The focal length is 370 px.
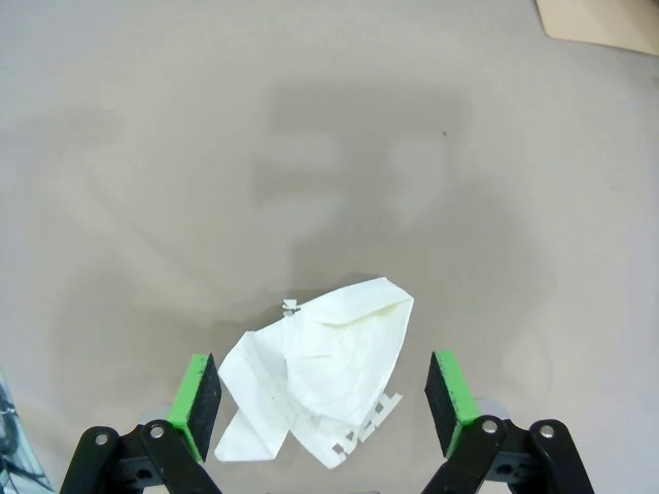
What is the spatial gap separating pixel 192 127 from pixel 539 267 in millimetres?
163

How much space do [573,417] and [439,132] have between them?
17.1cm

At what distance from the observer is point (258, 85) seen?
0.14m

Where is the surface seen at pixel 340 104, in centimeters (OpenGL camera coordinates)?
(0.4, 6.0, -14.0)

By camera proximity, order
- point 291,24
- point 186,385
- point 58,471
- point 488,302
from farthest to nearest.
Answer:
point 58,471 → point 488,302 → point 291,24 → point 186,385

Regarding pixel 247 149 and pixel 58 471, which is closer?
pixel 247 149

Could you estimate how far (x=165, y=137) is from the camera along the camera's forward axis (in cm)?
14.4

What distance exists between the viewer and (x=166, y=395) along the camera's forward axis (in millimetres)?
169

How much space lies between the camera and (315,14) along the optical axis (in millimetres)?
132

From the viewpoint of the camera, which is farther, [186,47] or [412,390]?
[412,390]

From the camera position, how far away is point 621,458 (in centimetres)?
17.2

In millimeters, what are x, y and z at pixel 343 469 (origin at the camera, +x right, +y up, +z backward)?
(7, -112, -174)

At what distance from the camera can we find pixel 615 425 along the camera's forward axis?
0.17 m

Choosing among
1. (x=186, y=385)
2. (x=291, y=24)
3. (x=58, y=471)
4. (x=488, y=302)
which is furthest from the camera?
(x=58, y=471)

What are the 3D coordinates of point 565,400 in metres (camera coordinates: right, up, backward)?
(0.128, -0.078, -0.163)

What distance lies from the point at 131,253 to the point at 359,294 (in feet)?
0.34

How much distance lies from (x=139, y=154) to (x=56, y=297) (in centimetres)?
9.3

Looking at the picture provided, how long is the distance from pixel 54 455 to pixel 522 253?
1.056ft

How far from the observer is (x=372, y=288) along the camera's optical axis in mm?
148

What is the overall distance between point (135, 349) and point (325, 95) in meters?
0.15

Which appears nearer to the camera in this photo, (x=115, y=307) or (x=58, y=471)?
(x=115, y=307)

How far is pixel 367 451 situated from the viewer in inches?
6.73

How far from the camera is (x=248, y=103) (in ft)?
0.46
